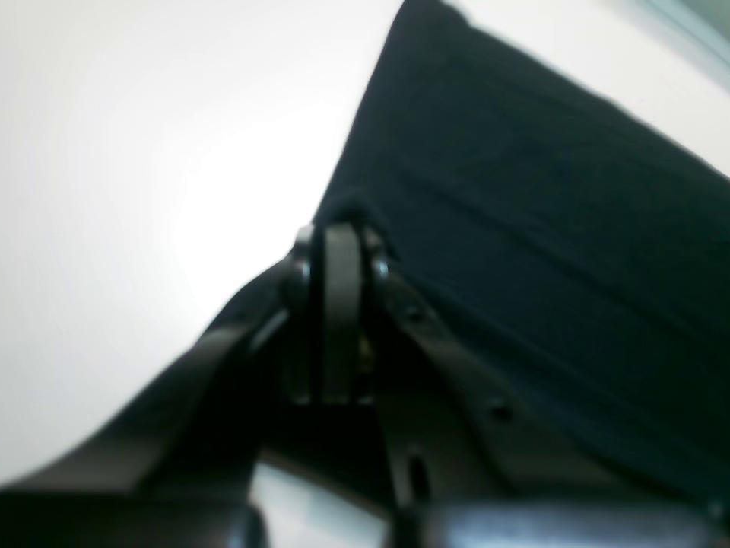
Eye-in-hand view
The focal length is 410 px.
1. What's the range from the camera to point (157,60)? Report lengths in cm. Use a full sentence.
The camera sees point (157,60) at a depth of 25.1 cm.
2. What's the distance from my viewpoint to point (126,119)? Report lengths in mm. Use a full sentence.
Measured from the camera, point (126,119) is 226 mm away.
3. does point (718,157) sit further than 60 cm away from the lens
no
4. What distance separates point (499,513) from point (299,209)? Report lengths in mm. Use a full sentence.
Point (299,209) lies at a distance from point (499,513) of about 212 mm.
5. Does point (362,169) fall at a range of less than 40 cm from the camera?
yes
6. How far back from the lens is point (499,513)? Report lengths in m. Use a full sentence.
Point (499,513) has a depth from the camera of 0.039 m.
